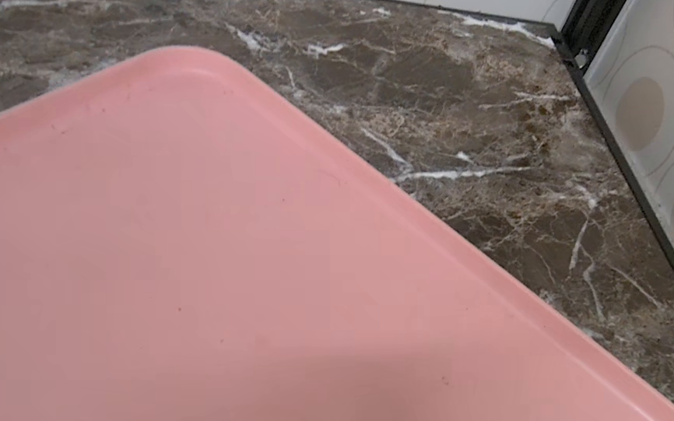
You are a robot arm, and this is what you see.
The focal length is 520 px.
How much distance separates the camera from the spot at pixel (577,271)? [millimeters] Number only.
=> 285
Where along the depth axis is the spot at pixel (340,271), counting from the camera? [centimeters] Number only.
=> 25.9
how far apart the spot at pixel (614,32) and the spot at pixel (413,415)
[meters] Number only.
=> 0.412
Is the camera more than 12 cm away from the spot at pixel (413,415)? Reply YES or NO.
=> YES
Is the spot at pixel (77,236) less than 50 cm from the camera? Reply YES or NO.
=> YES
